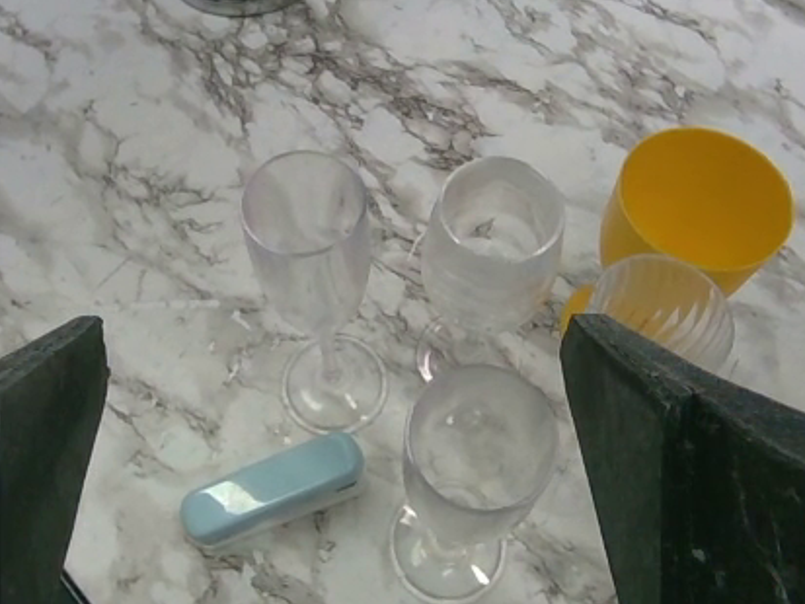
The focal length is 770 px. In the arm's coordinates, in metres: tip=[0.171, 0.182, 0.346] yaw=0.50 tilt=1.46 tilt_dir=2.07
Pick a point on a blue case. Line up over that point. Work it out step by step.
Blue case: pixel (316, 474)
Spot straight below the gripper: (367, 592)
Gap right in the image ≈ -0.027 m
Gap up in the image ≈ 0.052 m
Image right, in the arm's axes = (cos(yaw), sin(yaw)) = (cos(0.50), sin(0.50)) = (0.878, 0.479)
Image up, in the arm's axes = (-sin(yaw), cos(yaw)) = (-0.479, 0.878)
Move = gap right × image right + gap up × image up = -0.027 × (0.878, 0.479) + 0.052 × (-0.479, 0.878) = (-0.049, 0.033) m
Target = tip + move = (0.171, 0.182) + (-0.049, 0.033) = (0.122, 0.215) m
Distance to move = √((-0.049)² + 0.033²) = 0.059 m
Lined up to begin with (within 0.02 m)? 0.059 ≥ 0.02, so no
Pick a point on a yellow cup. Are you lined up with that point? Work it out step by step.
Yellow cup: pixel (702, 199)
Spot straight below the gripper: (367, 592)
Gap right in the image ≈ 0.180 m
Gap up in the image ≈ 0.164 m
Image right, in the arm's axes = (cos(yaw), sin(yaw)) = (cos(0.50), sin(0.50)) = (0.878, 0.479)
Image up, in the arm's axes = (-sin(yaw), cos(yaw)) = (-0.479, 0.878)
Move = gap right × image right + gap up × image up = 0.180 × (0.878, 0.479) + 0.164 × (-0.479, 0.878) = (0.079, 0.230) m
Target = tip + move = (0.171, 0.182) + (0.079, 0.230) = (0.250, 0.412) m
Distance to move = √(0.079² + 0.230²) = 0.243 m
Lined up (within 0.02 m)? 0.243 ≥ 0.02, so no
